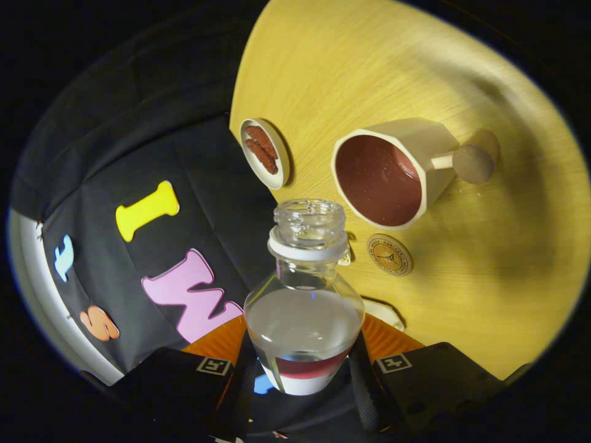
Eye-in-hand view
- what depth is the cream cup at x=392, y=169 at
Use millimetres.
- 188 mm.
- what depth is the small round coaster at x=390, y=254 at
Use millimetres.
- 307 mm.
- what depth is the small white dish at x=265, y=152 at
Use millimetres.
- 478 mm.
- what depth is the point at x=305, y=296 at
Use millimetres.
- 85 mm.
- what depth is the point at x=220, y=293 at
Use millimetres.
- 631 mm.
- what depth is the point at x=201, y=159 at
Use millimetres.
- 748 mm.
